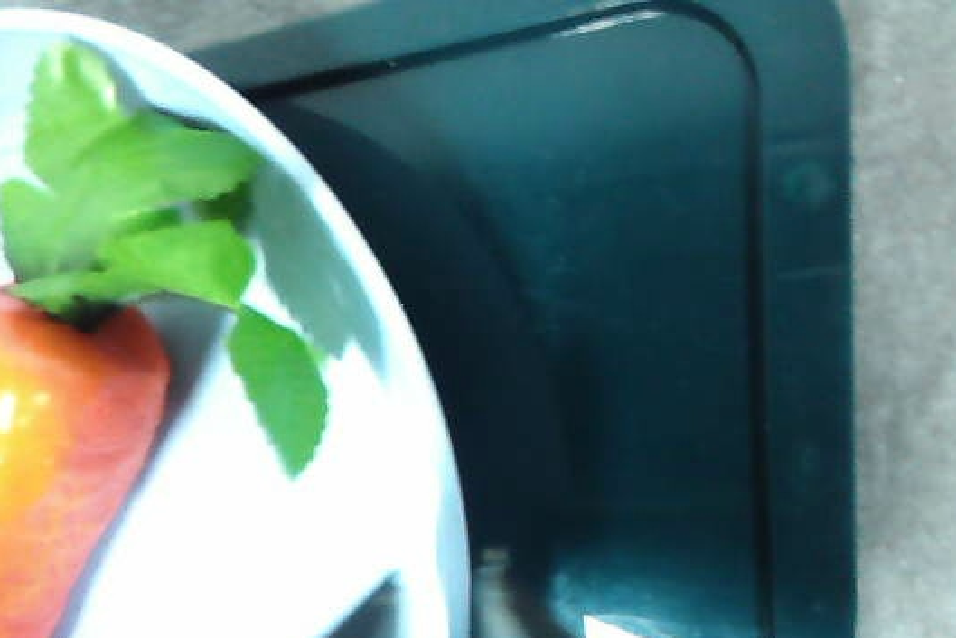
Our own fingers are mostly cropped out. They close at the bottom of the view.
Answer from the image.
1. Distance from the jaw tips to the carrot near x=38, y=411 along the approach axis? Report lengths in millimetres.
25 mm
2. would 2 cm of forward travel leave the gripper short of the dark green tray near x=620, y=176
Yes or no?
yes
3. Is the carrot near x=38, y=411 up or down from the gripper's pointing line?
up
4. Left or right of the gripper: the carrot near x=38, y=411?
left
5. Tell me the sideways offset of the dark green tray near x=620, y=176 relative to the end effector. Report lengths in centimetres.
right 2.7 cm
